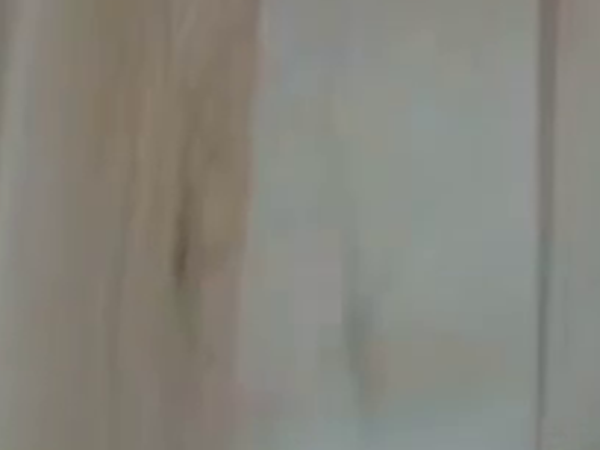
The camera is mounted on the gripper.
**does the camera sit more than 6 cm from the spot at (283, 122)**
Yep.

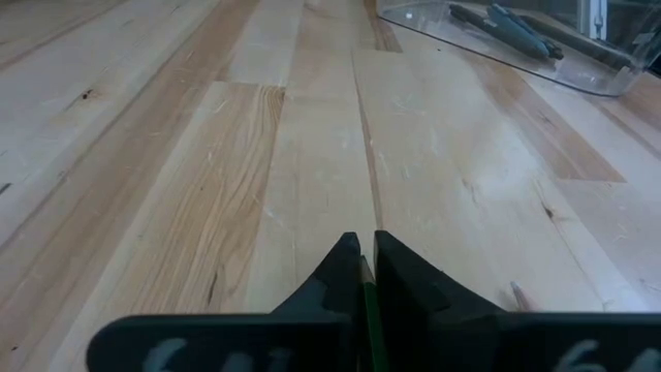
**does the camera sit more than 8 cm from the spot at (392, 174)**
Yep.

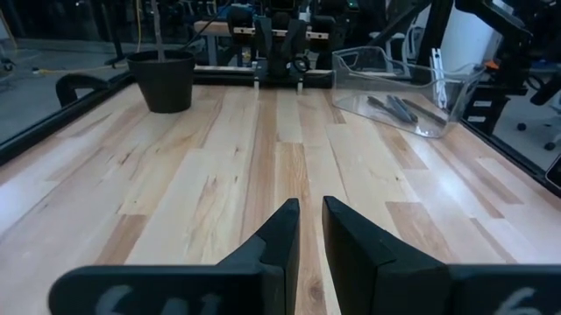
**does the camera sit more than 10 cm from the spot at (316, 243)**
Yep.

